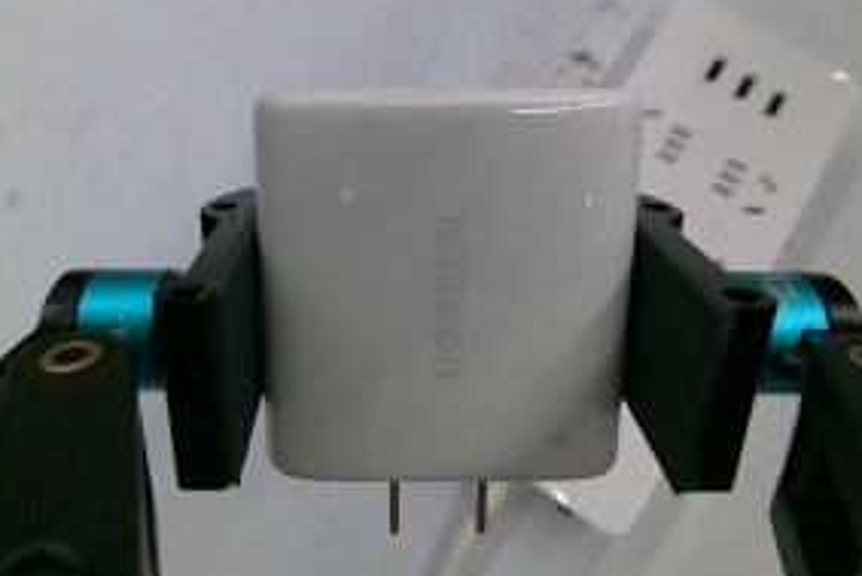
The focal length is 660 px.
Q: When the white power strip is dragged toward the photo's centre, which side of it trails, left or right?
A: right
Q: Pulling the white power strip toward the side edge of the photo it's closest to: left or right?
A: right
